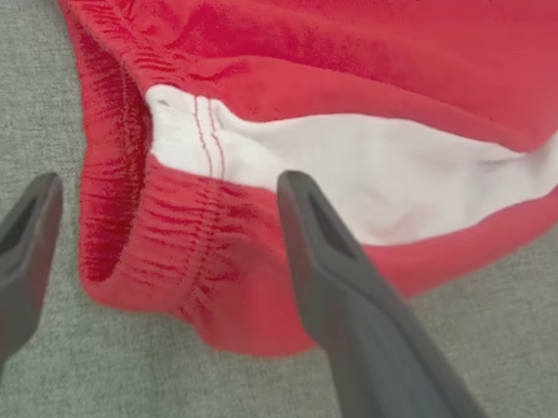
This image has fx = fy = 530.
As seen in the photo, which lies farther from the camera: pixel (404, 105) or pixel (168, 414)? pixel (404, 105)
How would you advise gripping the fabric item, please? Gently pinch a raised fold.
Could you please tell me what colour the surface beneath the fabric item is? The surface beneath it is grey.
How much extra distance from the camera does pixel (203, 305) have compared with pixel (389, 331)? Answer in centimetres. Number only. 5.9
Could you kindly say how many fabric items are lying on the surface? There is one fabric item on the surface.
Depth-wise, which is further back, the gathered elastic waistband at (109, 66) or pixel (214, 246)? gathered elastic waistband at (109, 66)
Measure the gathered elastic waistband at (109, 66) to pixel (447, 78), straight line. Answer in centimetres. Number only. 11.6
